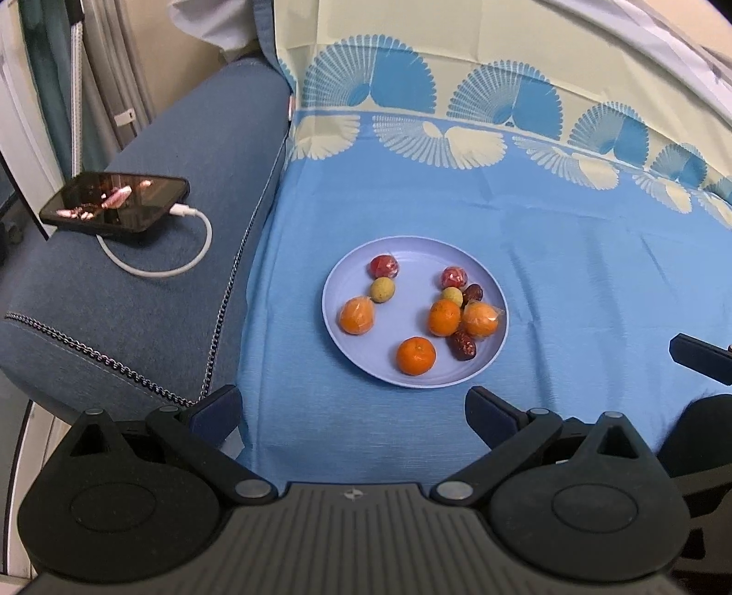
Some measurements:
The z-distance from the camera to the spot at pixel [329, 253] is 433 mm.
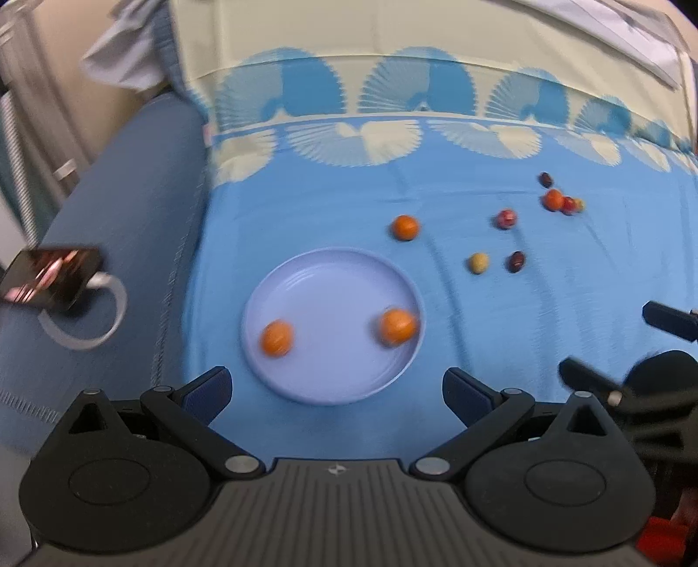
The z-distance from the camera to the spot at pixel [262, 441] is 296 mm.
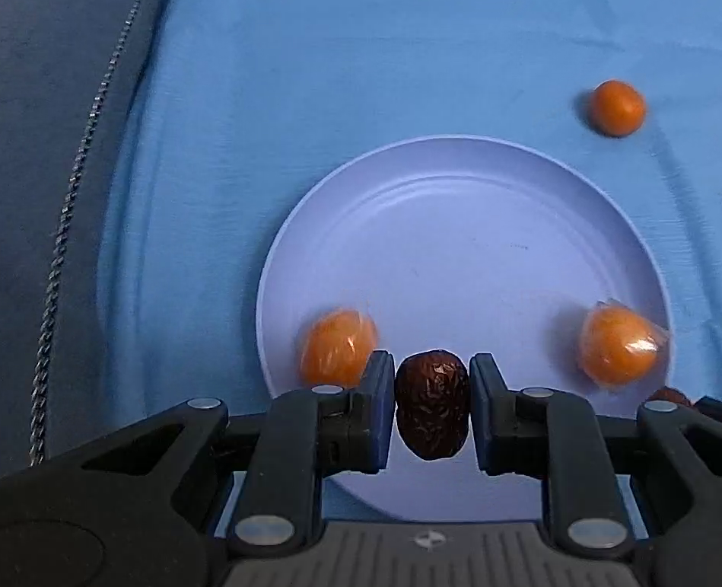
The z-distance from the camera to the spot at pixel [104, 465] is 81 mm.
